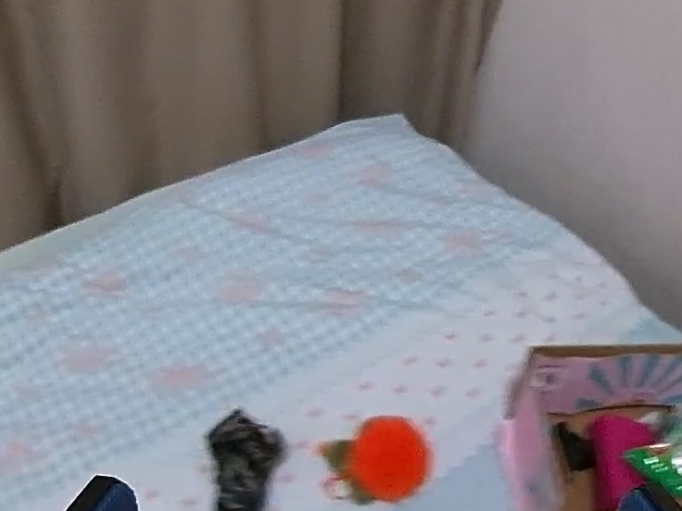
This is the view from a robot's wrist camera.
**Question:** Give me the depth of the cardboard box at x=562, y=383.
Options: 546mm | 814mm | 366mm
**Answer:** 546mm

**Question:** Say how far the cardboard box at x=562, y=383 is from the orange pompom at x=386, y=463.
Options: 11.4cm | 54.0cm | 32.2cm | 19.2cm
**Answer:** 19.2cm

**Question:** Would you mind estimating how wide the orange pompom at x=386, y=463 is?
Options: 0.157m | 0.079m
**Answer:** 0.079m

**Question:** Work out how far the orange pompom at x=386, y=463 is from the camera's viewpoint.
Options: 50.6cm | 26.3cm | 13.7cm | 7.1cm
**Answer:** 50.6cm

